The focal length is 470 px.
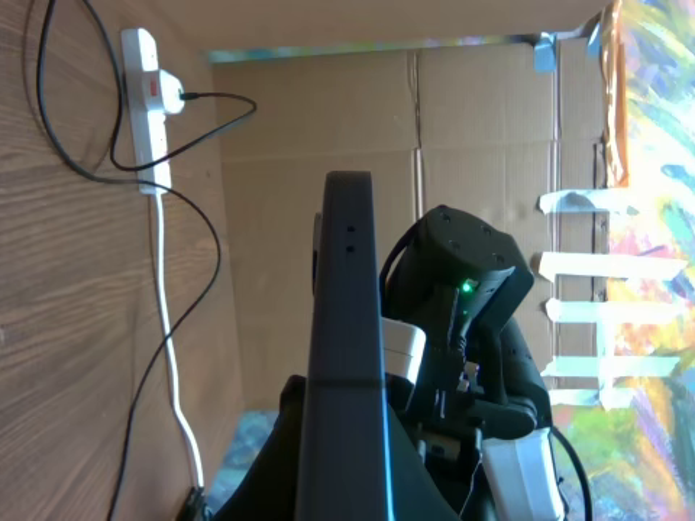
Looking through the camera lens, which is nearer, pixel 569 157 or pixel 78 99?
pixel 78 99

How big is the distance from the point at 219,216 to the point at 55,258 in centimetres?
60.2

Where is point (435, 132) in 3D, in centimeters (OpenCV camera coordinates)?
(19.3, -28.5, 105.7)

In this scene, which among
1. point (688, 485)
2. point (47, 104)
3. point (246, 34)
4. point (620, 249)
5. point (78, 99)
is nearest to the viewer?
point (47, 104)

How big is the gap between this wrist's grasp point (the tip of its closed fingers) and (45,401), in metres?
0.386

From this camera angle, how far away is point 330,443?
0.067m

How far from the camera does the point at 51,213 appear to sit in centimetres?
40.4

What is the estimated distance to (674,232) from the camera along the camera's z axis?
3.656 ft

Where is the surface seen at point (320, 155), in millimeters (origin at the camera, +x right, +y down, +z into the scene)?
(-62, -237, 1061)

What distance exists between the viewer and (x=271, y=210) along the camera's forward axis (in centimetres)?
107.7

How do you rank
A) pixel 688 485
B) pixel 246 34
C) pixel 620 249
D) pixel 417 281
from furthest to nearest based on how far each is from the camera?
pixel 688 485 > pixel 620 249 > pixel 246 34 > pixel 417 281

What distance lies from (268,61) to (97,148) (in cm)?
63.4

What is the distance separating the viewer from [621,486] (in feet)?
3.929

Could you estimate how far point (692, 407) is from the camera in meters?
1.177

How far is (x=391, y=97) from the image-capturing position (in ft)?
3.430

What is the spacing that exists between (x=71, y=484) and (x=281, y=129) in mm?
821

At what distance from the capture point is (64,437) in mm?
400

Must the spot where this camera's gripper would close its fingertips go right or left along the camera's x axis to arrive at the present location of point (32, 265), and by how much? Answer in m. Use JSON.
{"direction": "left", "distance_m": 0.256}

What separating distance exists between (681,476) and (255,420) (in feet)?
3.506

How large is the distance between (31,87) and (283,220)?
0.707 m

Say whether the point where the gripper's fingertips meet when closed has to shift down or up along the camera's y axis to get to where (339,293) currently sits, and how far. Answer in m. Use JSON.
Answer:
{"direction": "up", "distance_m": 0.028}

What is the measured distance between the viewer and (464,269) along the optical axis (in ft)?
0.849

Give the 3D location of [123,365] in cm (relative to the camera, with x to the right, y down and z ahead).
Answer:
(-25.5, 12.0, 52.2)

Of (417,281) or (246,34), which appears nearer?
(417,281)

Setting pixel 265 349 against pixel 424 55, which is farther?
pixel 265 349

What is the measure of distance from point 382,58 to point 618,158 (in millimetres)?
576

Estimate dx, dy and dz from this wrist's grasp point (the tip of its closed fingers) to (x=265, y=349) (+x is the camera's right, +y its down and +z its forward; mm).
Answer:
(-192, 179, 1023)
